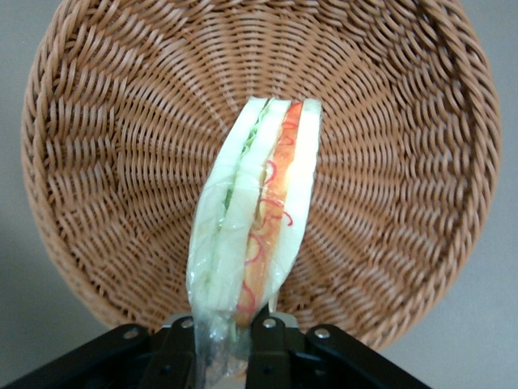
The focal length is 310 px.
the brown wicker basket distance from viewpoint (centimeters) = 22.7
